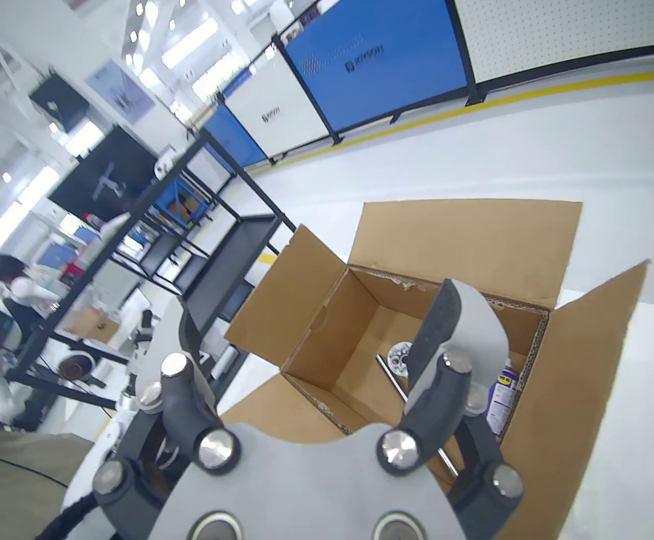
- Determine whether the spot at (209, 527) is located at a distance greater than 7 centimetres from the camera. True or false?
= False
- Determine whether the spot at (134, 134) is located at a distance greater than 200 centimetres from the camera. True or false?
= True
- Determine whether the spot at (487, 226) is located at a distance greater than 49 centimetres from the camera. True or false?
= False
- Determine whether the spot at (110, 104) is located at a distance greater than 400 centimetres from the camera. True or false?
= False
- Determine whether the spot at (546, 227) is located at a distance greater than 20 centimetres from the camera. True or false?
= True
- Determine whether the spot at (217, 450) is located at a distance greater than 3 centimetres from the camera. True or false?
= True
